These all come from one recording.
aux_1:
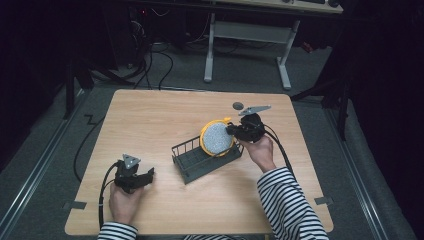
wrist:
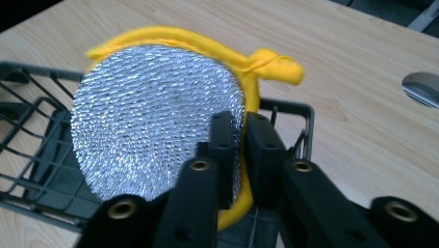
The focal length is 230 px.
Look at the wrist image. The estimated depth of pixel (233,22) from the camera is 33.3 cm.
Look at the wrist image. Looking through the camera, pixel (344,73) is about 26.2 cm away.
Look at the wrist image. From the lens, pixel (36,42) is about 36.1 cm away.
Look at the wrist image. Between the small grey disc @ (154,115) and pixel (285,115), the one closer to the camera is the small grey disc @ (154,115).
